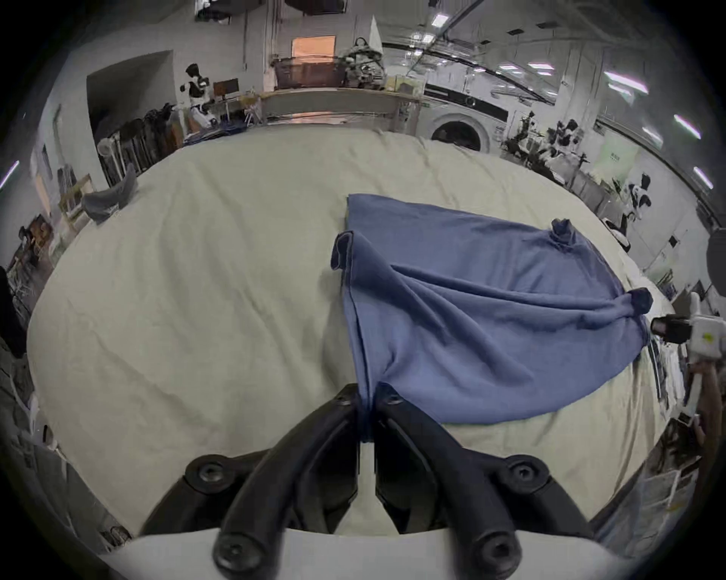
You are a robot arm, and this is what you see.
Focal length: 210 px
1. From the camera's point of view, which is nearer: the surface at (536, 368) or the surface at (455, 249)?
The surface at (536, 368).
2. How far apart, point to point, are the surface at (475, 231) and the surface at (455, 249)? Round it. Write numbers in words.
Three inches.
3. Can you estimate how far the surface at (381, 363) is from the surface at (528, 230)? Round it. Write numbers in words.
Fifteen inches.
